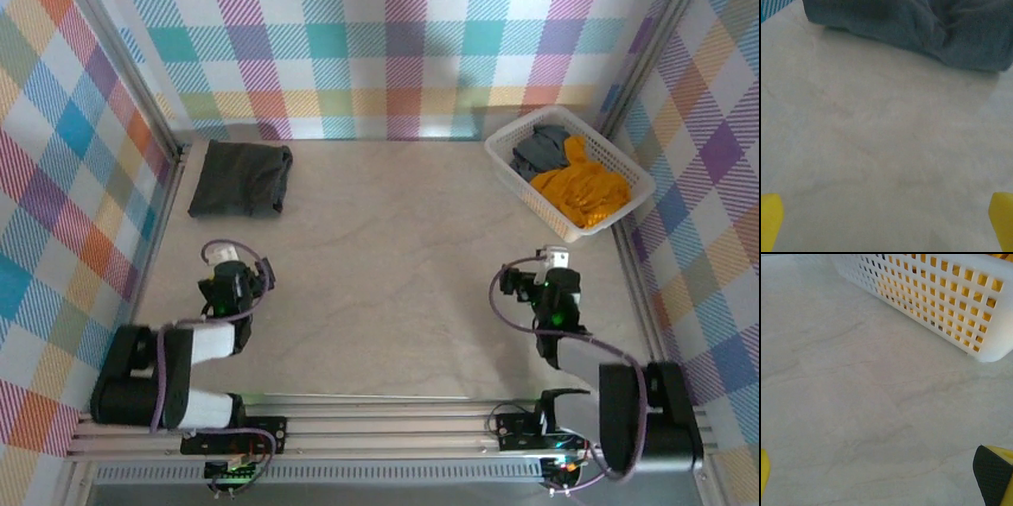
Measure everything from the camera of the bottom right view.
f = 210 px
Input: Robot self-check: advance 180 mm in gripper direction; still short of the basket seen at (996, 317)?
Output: no
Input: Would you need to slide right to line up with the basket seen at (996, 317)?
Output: yes
